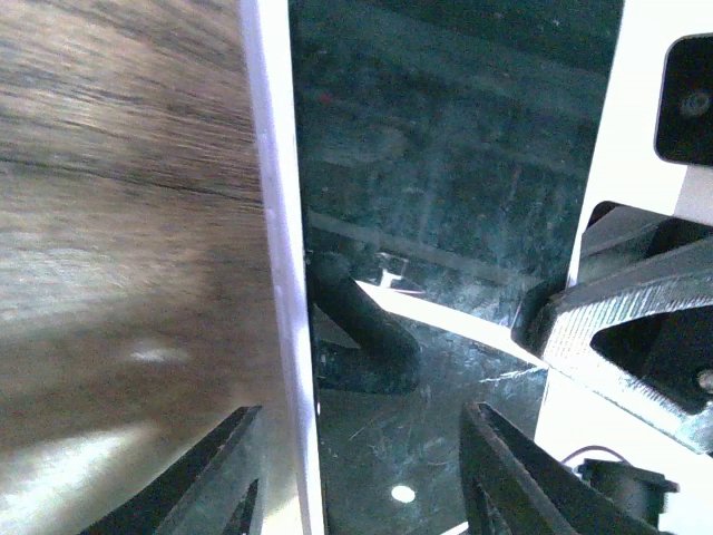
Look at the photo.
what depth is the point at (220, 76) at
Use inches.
3.3 in, roughly.

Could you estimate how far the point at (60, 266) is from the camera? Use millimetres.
I'd say 65 mm.

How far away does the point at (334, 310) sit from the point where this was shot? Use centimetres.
9.4 cm.

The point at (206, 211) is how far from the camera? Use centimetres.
8.7 cm.

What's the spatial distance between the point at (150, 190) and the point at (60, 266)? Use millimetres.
Straight line: 19 mm.

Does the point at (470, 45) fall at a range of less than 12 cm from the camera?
Yes

